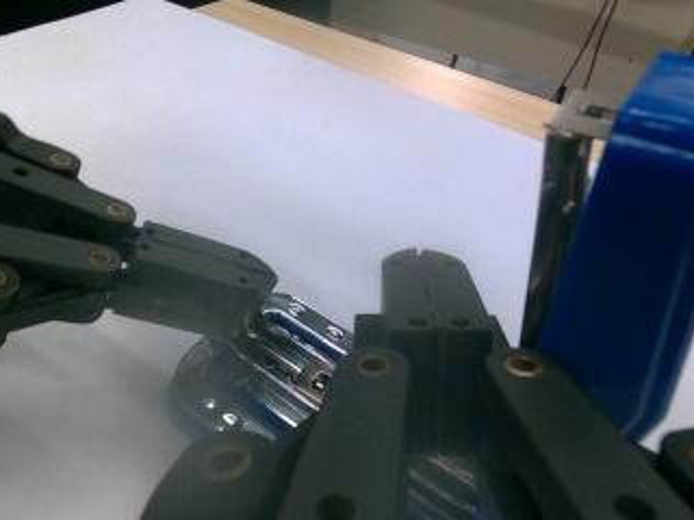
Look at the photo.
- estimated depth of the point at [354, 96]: 0.318 metres.
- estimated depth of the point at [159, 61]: 0.348 metres.
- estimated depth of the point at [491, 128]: 0.293 metres.
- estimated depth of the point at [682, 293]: 0.070 metres.
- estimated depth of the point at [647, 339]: 0.074 metres.
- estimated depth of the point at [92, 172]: 0.255 metres.
